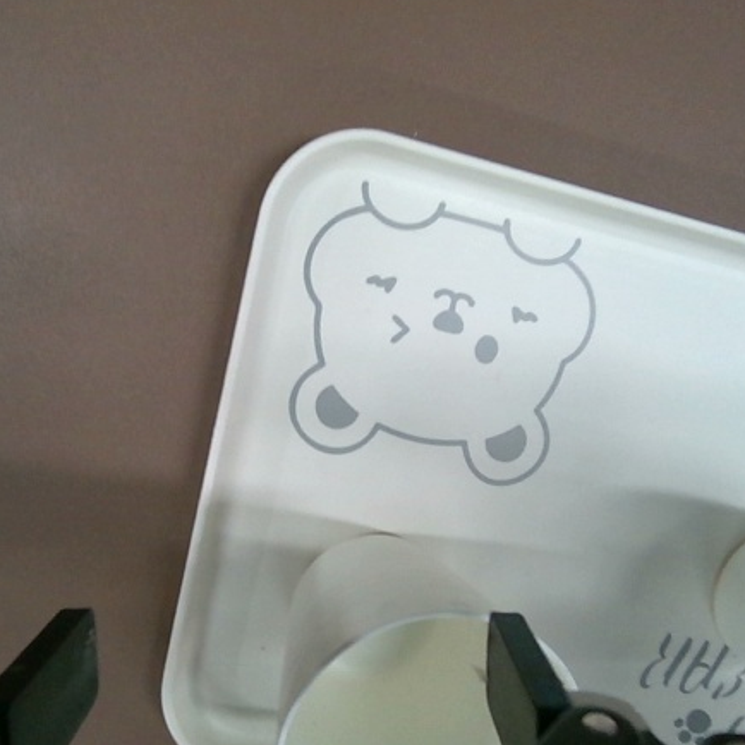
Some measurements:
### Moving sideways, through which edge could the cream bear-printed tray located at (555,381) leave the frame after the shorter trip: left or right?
right

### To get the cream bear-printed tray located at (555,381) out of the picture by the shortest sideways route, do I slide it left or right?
right

